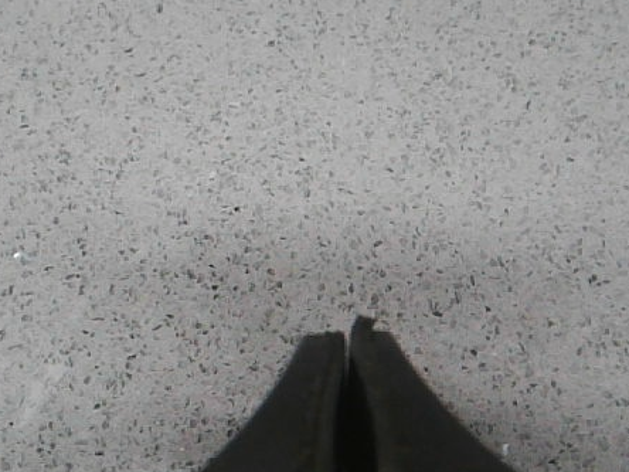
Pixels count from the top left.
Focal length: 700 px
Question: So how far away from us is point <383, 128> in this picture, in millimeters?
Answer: 266 millimeters

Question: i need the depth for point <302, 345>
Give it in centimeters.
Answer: 10.7 centimeters

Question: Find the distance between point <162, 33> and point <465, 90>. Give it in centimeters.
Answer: 12.3 centimeters

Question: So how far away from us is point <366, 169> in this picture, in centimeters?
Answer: 26.2 centimeters

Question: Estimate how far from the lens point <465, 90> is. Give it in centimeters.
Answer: 26.8 centimeters

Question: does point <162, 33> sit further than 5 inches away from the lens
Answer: yes

